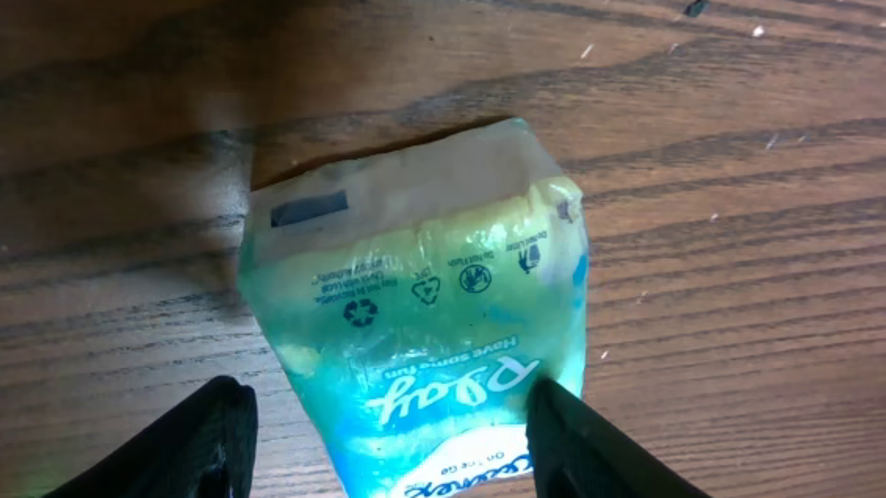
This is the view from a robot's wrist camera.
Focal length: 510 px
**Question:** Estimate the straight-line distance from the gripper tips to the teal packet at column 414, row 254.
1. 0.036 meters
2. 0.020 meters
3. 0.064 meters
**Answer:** 1.

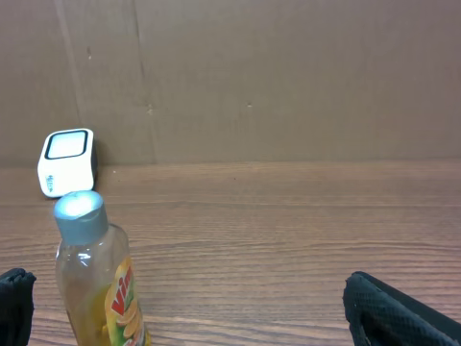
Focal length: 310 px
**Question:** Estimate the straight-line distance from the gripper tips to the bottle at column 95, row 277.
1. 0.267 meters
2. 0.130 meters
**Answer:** 2.

